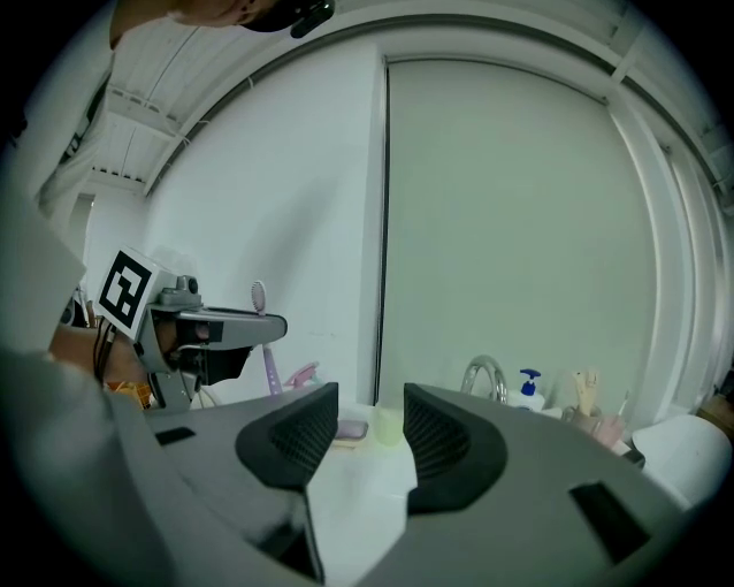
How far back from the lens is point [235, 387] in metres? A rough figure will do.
0.63
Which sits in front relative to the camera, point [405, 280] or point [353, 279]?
point [353, 279]
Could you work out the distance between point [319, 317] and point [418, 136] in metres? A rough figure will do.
0.77
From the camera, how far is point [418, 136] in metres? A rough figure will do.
0.53
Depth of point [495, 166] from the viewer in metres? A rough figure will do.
0.45
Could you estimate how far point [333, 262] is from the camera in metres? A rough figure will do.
0.47
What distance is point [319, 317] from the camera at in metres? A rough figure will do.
0.49
